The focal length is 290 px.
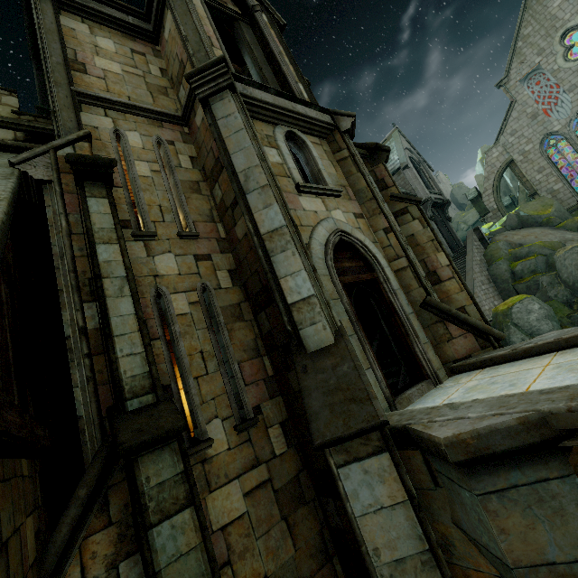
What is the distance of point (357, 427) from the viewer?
11.5 feet

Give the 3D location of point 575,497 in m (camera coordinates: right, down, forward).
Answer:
(2.53, 1.84, 2.55)

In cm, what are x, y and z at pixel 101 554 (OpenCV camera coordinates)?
(-236, 334, 363)

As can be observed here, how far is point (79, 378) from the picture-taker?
434 cm

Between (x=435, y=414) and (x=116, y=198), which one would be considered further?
(x=116, y=198)

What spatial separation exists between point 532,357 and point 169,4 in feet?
39.7

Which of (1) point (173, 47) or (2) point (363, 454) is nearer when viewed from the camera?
(2) point (363, 454)

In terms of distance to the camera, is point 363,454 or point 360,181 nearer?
point 363,454

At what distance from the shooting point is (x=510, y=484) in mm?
2713

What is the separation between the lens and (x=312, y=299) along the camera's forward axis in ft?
15.7

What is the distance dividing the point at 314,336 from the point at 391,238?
13.9ft

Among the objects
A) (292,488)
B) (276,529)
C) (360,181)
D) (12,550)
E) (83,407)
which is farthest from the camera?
(360,181)

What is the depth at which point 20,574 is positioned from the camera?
2.51m

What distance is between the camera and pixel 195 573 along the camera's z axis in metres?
3.55

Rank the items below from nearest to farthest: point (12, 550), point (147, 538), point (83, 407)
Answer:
point (12, 550), point (147, 538), point (83, 407)

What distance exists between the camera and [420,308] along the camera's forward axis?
7059mm

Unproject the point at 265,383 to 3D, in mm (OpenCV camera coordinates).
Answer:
(-492, 2016, 6172)

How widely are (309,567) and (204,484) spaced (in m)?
2.43

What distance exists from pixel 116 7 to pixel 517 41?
3608 centimetres

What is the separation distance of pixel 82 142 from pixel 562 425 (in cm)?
865

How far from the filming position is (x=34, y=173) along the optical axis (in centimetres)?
521

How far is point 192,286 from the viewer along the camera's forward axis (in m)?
6.27

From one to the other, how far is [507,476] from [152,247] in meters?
6.61
